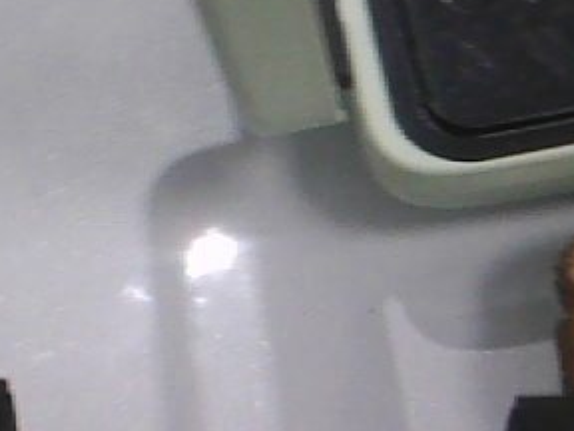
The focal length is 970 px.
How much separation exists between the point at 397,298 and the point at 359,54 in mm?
92

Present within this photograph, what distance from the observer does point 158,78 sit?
0.44 meters

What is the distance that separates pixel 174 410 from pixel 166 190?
0.317 feet

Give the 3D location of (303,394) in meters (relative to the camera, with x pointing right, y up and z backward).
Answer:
(0.006, -0.065, -0.352)

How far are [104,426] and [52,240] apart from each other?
0.09m

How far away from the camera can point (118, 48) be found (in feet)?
1.47

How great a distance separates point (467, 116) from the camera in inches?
13.39

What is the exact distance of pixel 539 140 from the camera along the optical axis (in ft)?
1.09

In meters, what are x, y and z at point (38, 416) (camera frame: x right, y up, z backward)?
(-0.091, -0.074, -0.357)

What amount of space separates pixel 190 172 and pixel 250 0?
0.556 ft

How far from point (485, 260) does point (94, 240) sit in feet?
0.51

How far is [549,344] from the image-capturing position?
35.5cm

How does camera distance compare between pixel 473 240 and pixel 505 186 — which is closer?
pixel 505 186

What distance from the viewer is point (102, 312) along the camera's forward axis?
37.8 centimetres

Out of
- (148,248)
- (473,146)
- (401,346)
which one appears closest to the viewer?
(473,146)

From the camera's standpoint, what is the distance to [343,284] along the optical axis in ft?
1.23

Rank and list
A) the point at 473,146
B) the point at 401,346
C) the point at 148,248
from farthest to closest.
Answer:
the point at 148,248 > the point at 401,346 > the point at 473,146

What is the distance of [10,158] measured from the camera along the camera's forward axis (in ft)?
1.38

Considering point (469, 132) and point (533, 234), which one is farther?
point (533, 234)

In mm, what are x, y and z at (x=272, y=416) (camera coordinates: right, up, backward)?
(-5, -72, -349)

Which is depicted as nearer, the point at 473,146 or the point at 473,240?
the point at 473,146

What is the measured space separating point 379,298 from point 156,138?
12.2 centimetres

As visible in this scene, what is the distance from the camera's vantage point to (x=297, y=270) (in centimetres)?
37.9
